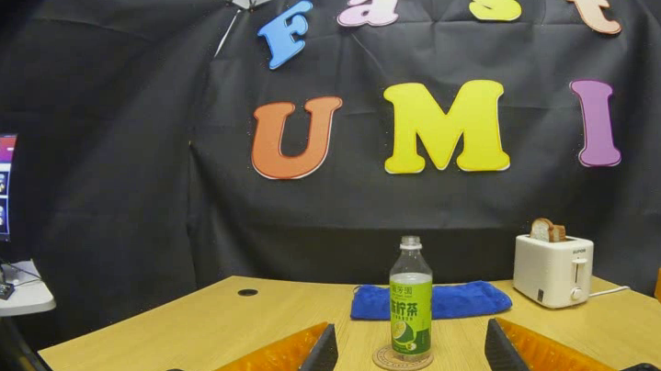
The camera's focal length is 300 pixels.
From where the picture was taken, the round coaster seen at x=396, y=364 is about 320 mm away.
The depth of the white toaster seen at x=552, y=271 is 412 mm.
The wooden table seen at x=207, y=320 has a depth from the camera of 481 mm.
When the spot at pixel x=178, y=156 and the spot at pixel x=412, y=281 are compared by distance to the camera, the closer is the spot at pixel x=412, y=281.
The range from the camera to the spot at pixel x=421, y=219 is 704 mm.
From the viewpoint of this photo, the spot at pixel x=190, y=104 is 928 mm away.
